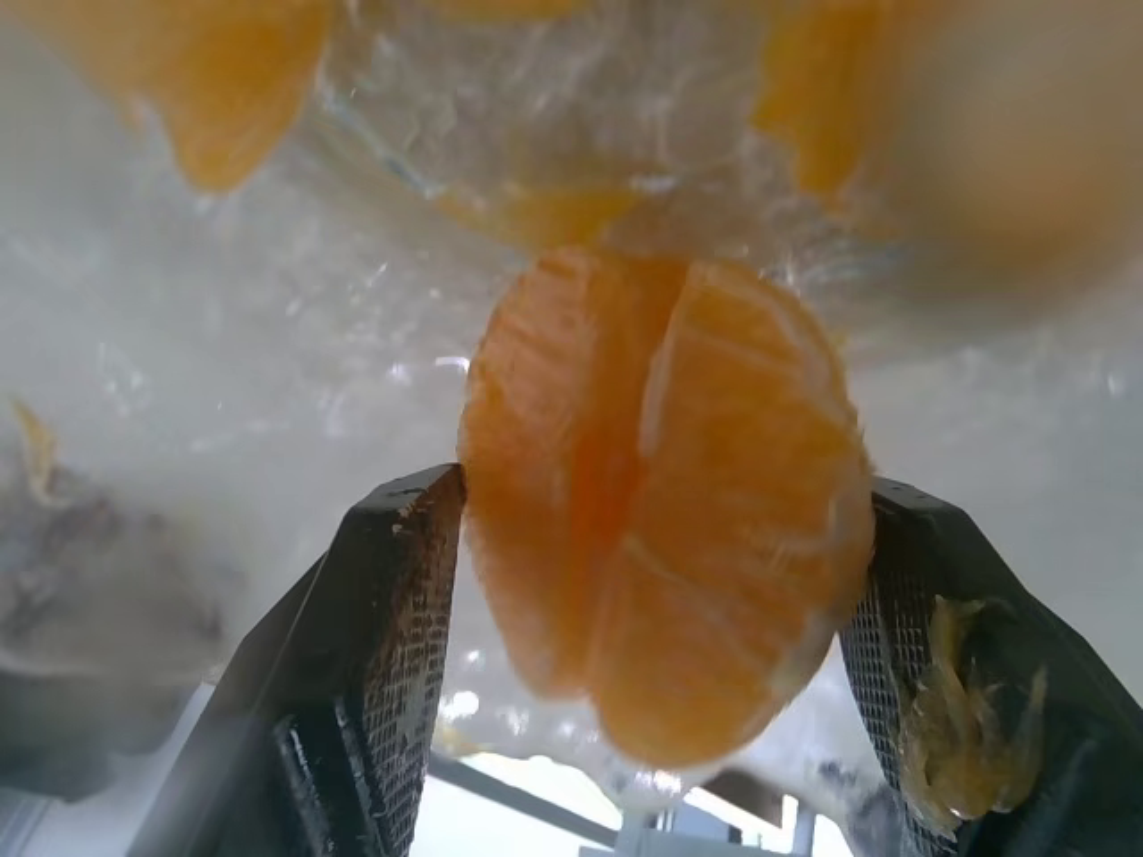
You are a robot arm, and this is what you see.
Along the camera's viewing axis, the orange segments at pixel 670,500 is 7.8 centimetres out.
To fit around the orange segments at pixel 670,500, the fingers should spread 5.1 centimetres.
